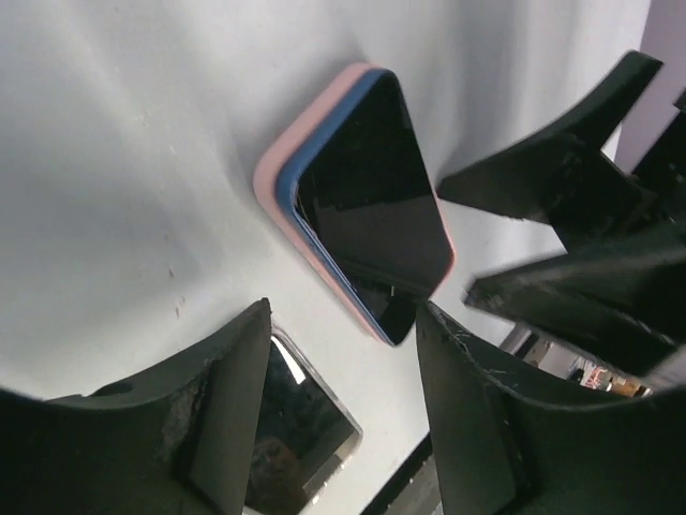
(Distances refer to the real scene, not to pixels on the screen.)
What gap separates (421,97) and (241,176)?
0.343 feet

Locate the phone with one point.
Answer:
(370, 205)

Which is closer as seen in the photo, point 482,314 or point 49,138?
point 49,138

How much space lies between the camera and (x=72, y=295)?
12.9cm

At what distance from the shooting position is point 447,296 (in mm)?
309

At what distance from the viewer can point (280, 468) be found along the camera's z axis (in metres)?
0.23

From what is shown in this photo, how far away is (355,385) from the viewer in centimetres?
26.5

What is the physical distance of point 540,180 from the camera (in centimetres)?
23.9

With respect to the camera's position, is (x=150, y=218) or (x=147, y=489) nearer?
(x=147, y=489)

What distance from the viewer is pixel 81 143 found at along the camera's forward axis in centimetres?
11.5

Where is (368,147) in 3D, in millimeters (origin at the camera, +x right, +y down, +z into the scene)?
(9, -46, 169)

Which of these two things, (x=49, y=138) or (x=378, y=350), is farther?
(x=378, y=350)

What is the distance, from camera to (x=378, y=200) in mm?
185

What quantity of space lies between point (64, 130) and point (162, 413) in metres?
0.09

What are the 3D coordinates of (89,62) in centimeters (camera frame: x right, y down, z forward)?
(-6.8, -5.2, 11.0)

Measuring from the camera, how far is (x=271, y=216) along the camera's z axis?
0.547 ft

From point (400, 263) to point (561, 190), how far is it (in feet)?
0.36

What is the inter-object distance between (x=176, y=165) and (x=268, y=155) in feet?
0.11
